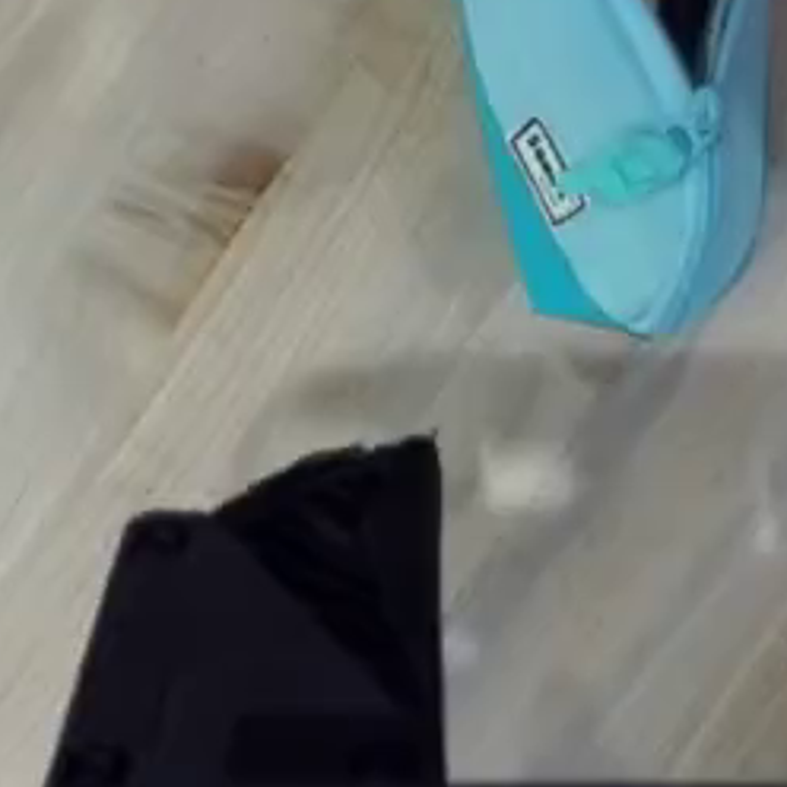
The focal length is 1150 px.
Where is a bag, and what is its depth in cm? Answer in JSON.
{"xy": [623, 134], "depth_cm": 32.9}
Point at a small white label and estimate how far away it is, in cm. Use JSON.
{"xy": [537, 153], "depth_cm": 35.8}
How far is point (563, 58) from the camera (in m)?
0.338
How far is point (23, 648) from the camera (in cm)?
40.8
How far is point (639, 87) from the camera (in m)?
0.320
